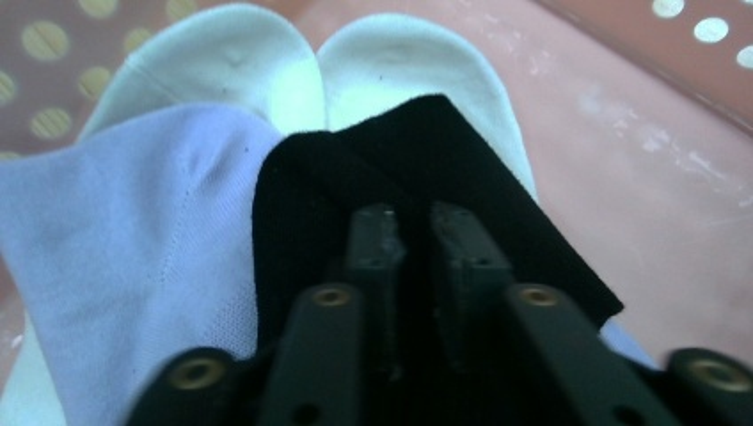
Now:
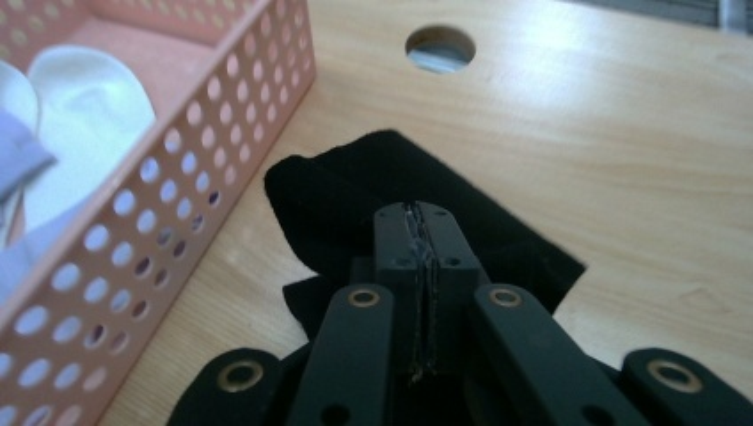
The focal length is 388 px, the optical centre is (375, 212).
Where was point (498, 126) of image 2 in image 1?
out of view
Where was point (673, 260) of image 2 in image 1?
out of view
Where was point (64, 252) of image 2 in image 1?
out of view
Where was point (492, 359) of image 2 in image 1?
on the gripper
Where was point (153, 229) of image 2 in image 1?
out of view
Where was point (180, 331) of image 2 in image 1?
out of view
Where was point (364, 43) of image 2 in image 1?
out of view
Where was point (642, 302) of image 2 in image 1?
out of view
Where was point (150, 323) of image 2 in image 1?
out of view
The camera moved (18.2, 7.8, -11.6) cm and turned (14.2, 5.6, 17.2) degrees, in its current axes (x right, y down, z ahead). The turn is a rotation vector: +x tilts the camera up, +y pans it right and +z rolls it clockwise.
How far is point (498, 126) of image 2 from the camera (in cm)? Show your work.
In image 1: out of view, so can't triangulate
Depth ~ 23.8 cm
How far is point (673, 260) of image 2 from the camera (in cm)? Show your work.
In image 1: out of view, so can't triangulate
Depth ~ 19.6 cm
